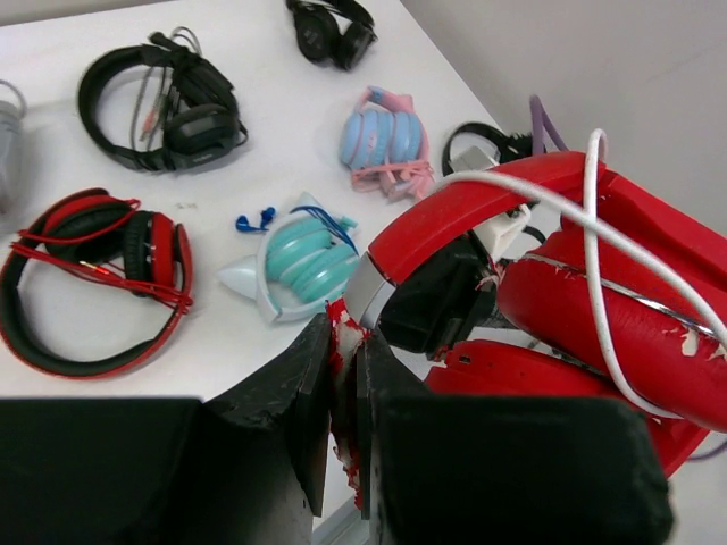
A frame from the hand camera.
**What depth would a depth sensor at the camera report for the big red earcup at <616, 327>? Round it.**
0.12 meters

**How far from the camera would you say the spot at pixel <583, 338> is? Round it.**
0.13 meters

**Give me the depth of the spot at pixel <395, 32>. Round it.**
0.79 meters

**whether the spot at pixel <674, 101> is farther from the viewer than the spot at pixel <524, 298>
(yes/no)**
Yes

**What distance separates the spot at pixel <135, 99> from the camera? Round it.**
0.56 meters

**The spot at pixel <190, 178> — depth? Round it.**
0.55 meters

**What distance is the spot at pixel <317, 326> from the camera at? Round it.**
0.13 meters

**How far are the spot at pixel <135, 99> and the big red earcup at <616, 327> from each other? Round it.**
0.61 meters

